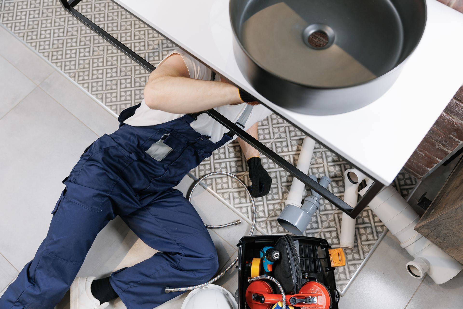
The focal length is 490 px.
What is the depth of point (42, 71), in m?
1.792
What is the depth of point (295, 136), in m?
1.672
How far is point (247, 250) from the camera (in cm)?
141.2
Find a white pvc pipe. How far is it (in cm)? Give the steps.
Pixel: (352, 202)
Endpoints: (346, 249), (354, 168)
Apparent size = √((354 − 346)² + (249 − 168)²) = 81 px
Actual size ≈ 25.2 cm
Depth = focal length × actual size ÷ apparent size = 490 × 25.2 ÷ 81 = 152.4 cm
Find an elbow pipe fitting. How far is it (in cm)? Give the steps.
Pixel: (303, 212)
Endpoints: (286, 229), (329, 178)
Apparent size = √((329 − 286)² + (229 − 178)²) = 67 px
Actual size ≈ 20.6 cm
Depth = focal length × actual size ÷ apparent size = 490 × 20.6 ÷ 67 = 150.7 cm
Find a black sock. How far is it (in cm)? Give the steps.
Pixel: (103, 290)
Endpoints: (93, 281), (113, 298)
Apparent size = √((113 − 93)² + (298 − 281)²) = 26 px
Actual size ≈ 8.2 cm
Depth = focal length × actual size ÷ apparent size = 490 × 8.2 ÷ 26 = 154.5 cm
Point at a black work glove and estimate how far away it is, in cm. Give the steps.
Pixel: (258, 178)
Endpoints: (254, 156), (262, 196)
Apparent size = √((262 − 254)² + (196 − 156)²) = 41 px
Actual size ≈ 12.8 cm
Depth = focal length × actual size ÷ apparent size = 490 × 12.8 ÷ 41 = 153.0 cm
